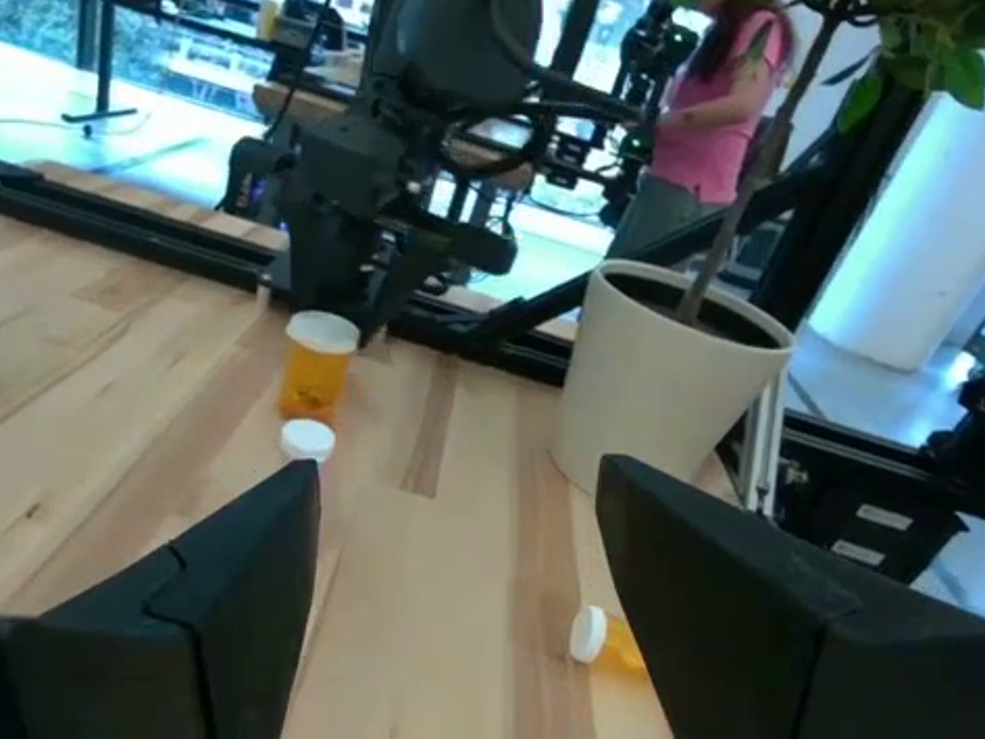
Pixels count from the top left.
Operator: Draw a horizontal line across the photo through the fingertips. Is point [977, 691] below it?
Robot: yes
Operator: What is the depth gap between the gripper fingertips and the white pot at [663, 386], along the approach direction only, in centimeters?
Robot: 28.8 cm
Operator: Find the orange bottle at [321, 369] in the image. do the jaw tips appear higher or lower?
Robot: lower
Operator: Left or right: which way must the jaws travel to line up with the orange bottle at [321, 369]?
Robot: left
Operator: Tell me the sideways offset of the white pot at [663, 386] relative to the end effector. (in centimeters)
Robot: right 15.2 cm
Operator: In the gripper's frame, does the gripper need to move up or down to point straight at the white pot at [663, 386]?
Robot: down
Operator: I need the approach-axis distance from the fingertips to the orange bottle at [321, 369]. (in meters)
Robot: 0.304 m
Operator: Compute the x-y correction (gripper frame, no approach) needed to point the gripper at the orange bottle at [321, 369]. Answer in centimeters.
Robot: left 5.8 cm / down 8.9 cm
